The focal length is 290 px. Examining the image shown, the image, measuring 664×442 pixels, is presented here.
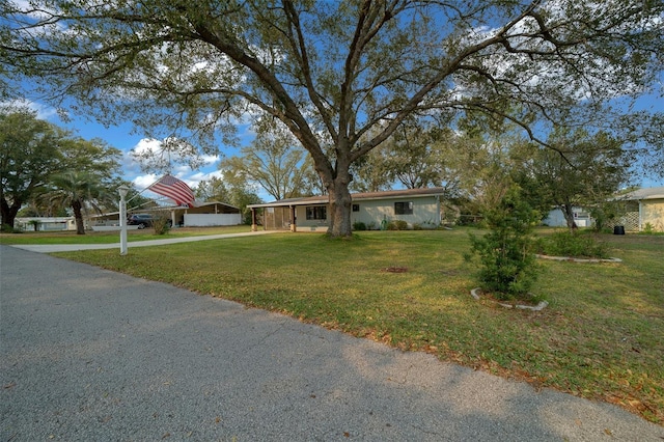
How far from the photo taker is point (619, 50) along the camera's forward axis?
7.44 metres

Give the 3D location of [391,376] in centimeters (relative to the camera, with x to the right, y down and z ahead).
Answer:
(48, 126, 234)

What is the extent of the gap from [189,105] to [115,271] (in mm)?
6136

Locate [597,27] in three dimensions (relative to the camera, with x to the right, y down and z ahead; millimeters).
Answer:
(6885, -5026, 7496)

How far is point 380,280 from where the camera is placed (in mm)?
5648

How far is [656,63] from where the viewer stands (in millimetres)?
7332

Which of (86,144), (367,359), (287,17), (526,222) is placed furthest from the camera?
(86,144)

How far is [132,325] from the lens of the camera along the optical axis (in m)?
3.47

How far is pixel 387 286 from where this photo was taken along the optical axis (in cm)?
512

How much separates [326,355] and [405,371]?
0.72 m

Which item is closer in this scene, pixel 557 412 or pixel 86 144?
pixel 557 412

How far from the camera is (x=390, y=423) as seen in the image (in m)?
1.80

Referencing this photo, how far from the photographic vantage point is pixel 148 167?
11.5m

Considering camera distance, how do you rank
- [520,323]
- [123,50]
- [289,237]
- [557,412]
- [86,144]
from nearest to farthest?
1. [557,412]
2. [520,323]
3. [123,50]
4. [289,237]
5. [86,144]

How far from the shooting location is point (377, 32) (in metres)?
10.4

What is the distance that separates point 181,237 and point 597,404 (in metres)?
19.3

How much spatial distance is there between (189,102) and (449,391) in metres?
11.1

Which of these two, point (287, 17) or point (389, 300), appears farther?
point (287, 17)

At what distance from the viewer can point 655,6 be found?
20.7 feet

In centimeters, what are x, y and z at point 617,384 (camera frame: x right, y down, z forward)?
(217, 124, 219)

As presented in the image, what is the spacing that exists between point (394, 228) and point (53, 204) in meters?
24.1

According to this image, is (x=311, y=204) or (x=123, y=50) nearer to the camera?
(x=123, y=50)

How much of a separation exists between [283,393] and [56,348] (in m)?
2.53
